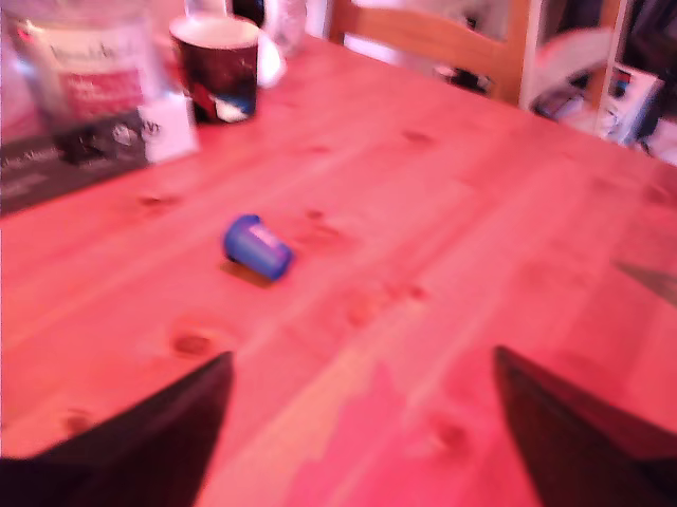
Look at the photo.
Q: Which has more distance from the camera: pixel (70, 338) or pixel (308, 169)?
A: pixel (308, 169)
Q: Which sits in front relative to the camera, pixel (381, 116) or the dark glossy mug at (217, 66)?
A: the dark glossy mug at (217, 66)
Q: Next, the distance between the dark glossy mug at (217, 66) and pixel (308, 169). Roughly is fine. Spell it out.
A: thirteen centimetres
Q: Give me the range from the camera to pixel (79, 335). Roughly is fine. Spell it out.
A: twenty-eight centimetres
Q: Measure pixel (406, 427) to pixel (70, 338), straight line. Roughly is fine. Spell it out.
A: twenty centimetres
